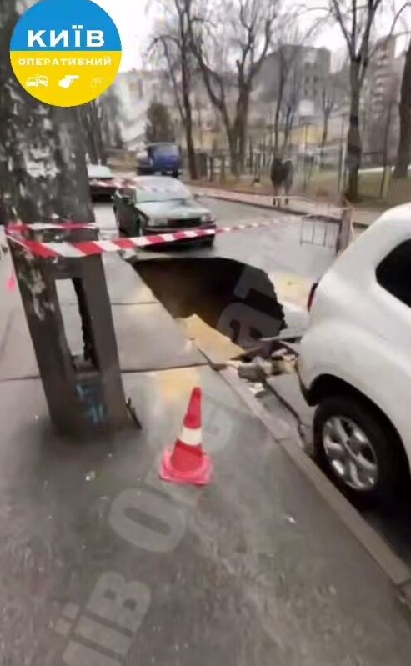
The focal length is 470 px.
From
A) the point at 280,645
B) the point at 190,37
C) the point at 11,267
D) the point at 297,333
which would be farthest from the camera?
the point at 297,333

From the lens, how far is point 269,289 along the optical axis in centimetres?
660

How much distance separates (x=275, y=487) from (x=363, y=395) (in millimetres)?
647

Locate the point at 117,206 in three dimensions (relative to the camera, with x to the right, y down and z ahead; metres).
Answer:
(-1.18, -1.70, 6.28)

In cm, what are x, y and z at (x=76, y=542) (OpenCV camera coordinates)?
(-55, 89, 204)

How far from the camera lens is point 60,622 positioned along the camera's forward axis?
1.72 m

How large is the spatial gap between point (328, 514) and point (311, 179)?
2.30 metres

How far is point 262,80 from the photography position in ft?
9.94

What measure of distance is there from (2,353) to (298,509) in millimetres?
1723

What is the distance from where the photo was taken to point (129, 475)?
2442 millimetres

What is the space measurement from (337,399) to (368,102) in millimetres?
1970

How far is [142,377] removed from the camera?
3491 millimetres

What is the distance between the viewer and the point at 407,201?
302cm

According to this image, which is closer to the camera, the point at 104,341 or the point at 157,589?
the point at 157,589

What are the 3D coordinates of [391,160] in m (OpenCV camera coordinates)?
(1.28, -1.19, 3.22)

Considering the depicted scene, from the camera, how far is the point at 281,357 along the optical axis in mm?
4203

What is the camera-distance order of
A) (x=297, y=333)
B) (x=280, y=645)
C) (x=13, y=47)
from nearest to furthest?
(x=13, y=47), (x=280, y=645), (x=297, y=333)

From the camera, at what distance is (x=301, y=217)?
184 inches

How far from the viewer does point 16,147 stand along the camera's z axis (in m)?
1.90

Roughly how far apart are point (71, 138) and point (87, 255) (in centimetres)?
53

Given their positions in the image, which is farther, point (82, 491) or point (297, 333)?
point (297, 333)

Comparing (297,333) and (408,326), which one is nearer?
(408,326)

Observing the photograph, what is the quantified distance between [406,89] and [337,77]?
44 centimetres
